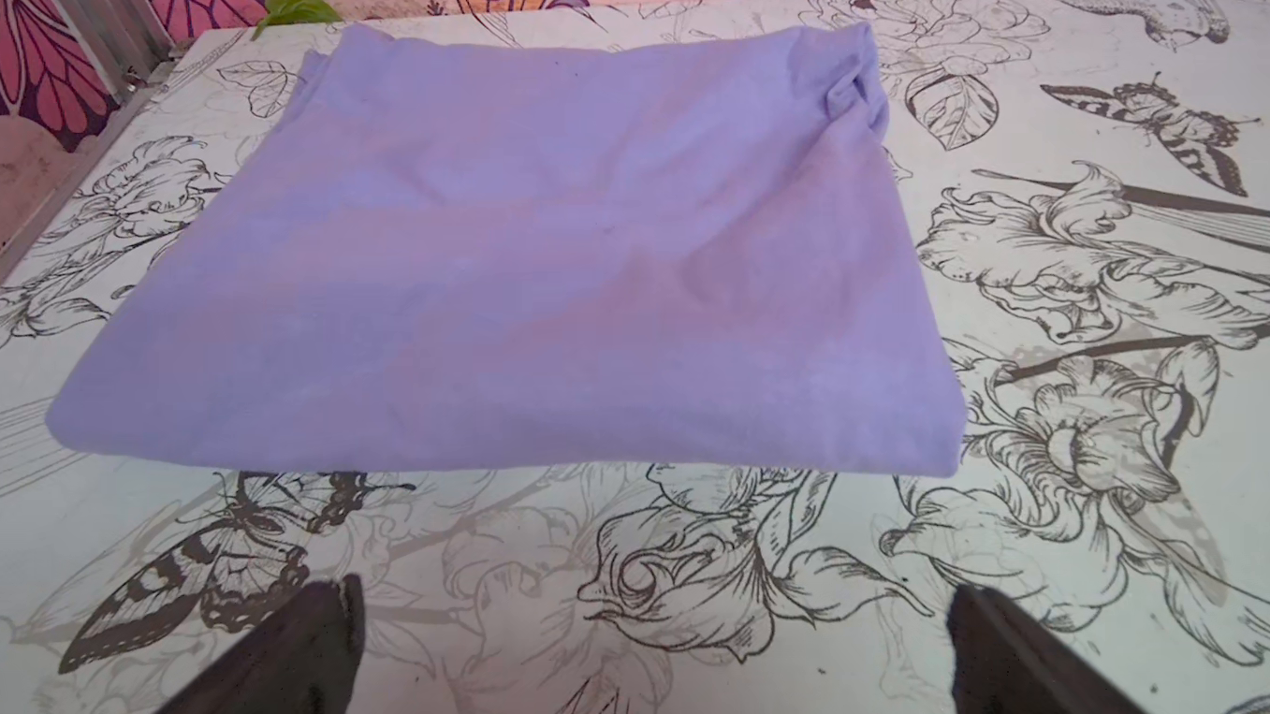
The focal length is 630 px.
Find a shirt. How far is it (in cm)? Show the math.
Pixel: (523, 269)
Opposite edges: (174, 244), (915, 249)
Apparent size = √((915 − 174)² + (249 − 244)²) = 741 px
Actual size ≈ 25.0 cm
Distance from the camera = focal length × actual size / apparent size = 630 × 25.0 / 741 = 21.3 cm
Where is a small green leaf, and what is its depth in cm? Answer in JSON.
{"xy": [291, 0], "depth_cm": 40.0}
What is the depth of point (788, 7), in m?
0.39
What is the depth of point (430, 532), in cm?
18.5
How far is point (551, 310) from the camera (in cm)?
20.0
